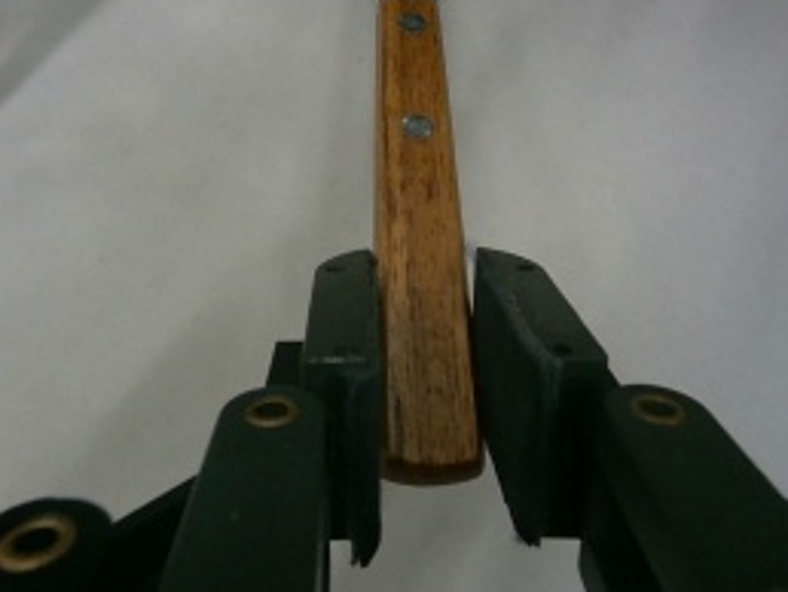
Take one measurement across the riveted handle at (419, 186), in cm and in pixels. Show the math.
Physical span ~ 1.2 cm
Edge pixels: (377, 188), (456, 186)
Span in pixels = sqrt((456 - 377)**2 + (188 - 186)**2) = 79 px
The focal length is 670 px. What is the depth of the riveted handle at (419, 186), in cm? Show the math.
Depth = focal length * physical span / span in pixels = 670 * 1.2 / 79 = 10.2 cm
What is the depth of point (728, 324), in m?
0.144
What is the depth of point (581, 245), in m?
0.149
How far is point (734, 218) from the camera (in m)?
0.155
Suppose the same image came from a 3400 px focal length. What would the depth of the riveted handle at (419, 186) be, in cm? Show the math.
Depth = focal length * physical span / span in pixels = 3400 * 1.2 / 79 = 51.6 cm
